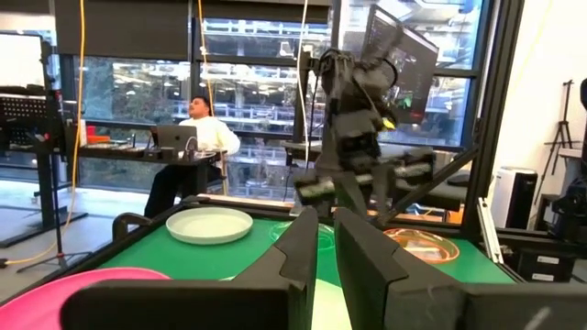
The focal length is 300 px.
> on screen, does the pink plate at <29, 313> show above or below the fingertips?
below
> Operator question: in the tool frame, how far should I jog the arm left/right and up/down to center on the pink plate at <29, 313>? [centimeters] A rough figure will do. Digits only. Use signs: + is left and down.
32, 22
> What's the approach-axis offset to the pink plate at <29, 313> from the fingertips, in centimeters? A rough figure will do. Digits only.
17
